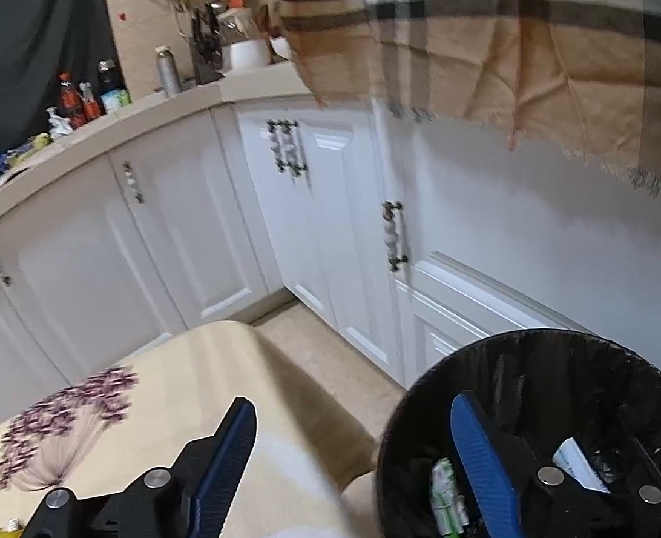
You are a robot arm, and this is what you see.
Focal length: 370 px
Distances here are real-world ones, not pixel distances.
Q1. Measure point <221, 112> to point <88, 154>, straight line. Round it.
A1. 37 centimetres.

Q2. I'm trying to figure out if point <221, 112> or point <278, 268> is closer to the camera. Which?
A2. Point <221, 112>.

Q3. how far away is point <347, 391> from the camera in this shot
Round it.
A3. 94 centimetres.

